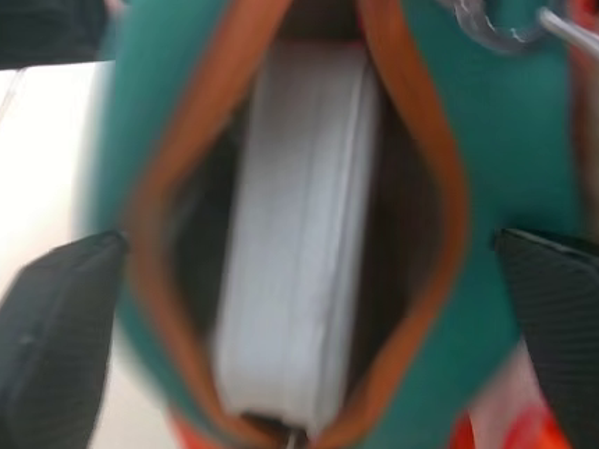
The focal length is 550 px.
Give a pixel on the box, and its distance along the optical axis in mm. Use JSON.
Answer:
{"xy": [294, 248], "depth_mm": 100}

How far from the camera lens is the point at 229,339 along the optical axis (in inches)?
4.16

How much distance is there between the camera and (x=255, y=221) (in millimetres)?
101

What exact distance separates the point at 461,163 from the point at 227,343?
5.4 cm

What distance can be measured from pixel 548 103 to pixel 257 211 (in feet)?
0.164

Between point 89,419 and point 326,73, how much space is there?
0.219 ft

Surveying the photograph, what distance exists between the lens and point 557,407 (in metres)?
0.084

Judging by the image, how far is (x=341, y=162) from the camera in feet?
0.320

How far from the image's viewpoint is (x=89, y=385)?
7.4 cm

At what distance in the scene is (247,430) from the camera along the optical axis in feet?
0.368

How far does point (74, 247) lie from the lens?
0.083 meters

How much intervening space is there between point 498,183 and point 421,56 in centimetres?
2.4

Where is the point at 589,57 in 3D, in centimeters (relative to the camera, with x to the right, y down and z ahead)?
(4.3, -2.5, 8.4)

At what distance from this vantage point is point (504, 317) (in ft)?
0.326

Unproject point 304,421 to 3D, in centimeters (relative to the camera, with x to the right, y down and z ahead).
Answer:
(0.1, 3.7, 10.6)
